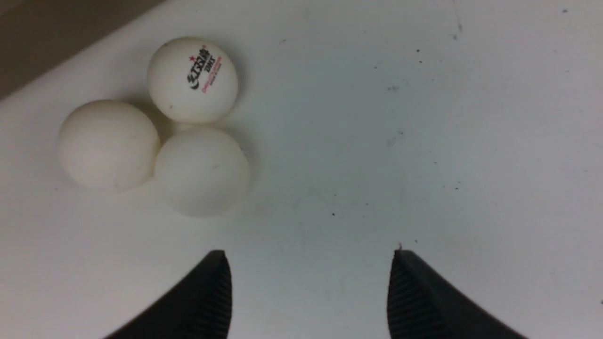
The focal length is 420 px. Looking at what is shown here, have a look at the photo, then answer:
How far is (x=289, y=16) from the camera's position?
0.799ft

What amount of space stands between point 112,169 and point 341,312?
122 millimetres

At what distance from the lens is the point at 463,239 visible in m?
0.223

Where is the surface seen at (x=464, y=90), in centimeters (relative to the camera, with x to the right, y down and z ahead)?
(9.3, -4.9, 24.8)

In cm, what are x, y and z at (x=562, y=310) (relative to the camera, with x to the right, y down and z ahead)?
(13.3, 7.0, 22.0)

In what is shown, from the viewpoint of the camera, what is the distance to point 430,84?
0.246 metres

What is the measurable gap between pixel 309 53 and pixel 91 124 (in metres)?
0.120

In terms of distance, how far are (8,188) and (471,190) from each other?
229 mm

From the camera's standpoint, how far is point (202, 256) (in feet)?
0.658

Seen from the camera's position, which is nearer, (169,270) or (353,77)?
(169,270)

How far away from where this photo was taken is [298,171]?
0.219 metres

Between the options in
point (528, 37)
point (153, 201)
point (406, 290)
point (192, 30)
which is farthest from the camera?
point (528, 37)

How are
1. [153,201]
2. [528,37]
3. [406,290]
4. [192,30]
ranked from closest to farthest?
1. [406,290]
2. [153,201]
3. [192,30]
4. [528,37]

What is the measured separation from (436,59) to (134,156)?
0.176 metres

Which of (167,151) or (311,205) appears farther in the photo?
(311,205)

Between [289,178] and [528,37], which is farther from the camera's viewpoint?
[528,37]

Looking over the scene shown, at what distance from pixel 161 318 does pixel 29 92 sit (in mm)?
181

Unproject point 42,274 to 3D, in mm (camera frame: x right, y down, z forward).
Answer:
(-115, 44, 188)

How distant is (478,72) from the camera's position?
0.830 feet

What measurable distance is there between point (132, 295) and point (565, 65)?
0.278m

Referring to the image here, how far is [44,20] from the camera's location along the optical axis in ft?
0.722

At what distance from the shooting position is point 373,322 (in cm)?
20.4

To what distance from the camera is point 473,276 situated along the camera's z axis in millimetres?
218
